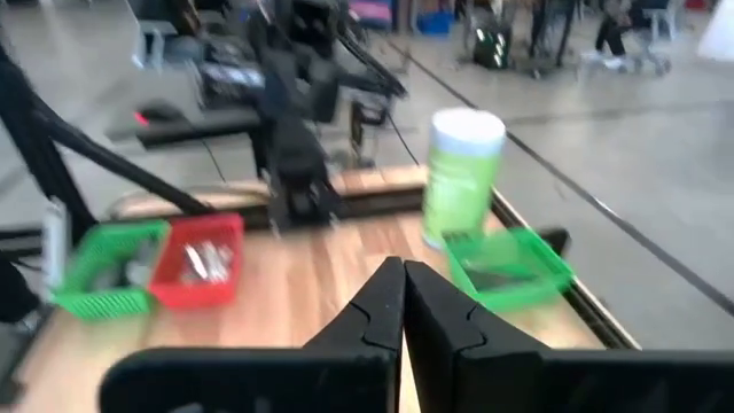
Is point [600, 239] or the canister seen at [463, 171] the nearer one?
The canister seen at [463, 171]

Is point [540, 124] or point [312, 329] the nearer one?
Point [312, 329]

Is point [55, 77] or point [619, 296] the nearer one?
Point [619, 296]

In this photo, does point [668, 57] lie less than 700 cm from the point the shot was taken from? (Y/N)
Y

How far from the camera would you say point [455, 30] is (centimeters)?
589 cm

